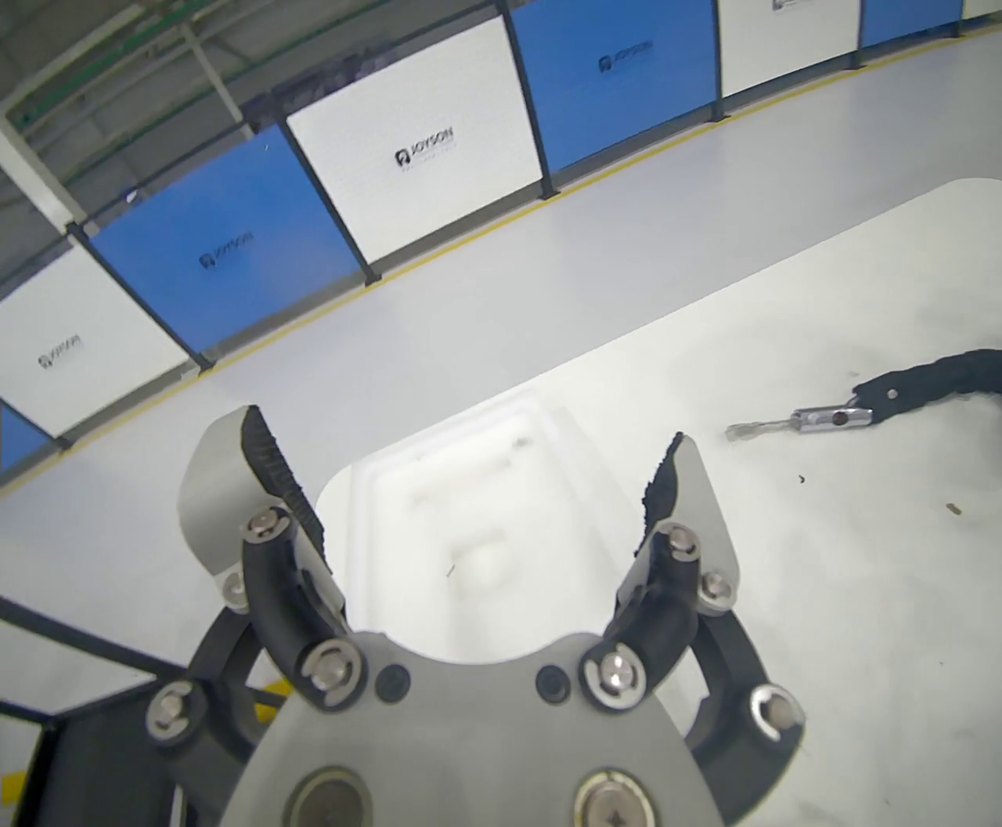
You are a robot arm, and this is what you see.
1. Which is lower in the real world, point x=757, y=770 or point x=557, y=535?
point x=557, y=535
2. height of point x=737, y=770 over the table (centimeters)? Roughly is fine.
19
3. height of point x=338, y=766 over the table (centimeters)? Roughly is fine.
22
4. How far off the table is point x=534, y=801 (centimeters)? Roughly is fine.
22
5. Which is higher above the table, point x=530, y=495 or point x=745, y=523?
point x=530, y=495
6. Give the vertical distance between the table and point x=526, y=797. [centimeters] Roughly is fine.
22
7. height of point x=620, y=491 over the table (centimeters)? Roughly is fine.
0
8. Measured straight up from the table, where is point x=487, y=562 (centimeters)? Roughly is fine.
3
